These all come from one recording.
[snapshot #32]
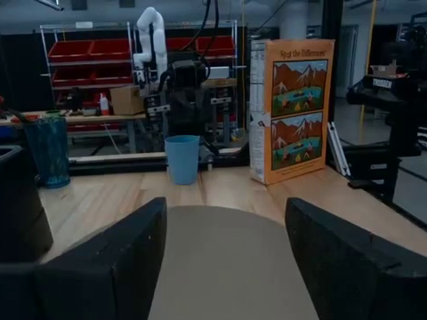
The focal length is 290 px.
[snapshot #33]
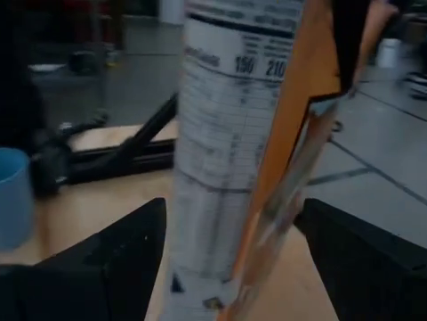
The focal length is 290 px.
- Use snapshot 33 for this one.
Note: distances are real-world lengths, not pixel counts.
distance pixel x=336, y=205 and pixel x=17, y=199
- around 72.9 in
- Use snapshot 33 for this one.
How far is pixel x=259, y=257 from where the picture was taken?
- around 7.1 in
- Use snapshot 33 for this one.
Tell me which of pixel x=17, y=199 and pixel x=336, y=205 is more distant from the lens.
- pixel x=336, y=205
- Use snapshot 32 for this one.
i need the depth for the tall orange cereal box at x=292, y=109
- around 24.7 in
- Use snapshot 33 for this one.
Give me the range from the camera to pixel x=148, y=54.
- around 178.2 in
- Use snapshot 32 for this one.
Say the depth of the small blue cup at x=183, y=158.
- around 25.2 in
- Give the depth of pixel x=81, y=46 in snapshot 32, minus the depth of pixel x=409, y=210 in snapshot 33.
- 81.7 in
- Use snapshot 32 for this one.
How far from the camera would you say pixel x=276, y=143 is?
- around 24.5 in
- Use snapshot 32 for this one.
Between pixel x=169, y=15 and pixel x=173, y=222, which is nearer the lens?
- pixel x=173, y=222
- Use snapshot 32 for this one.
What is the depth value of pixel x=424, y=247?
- around 16.2 in
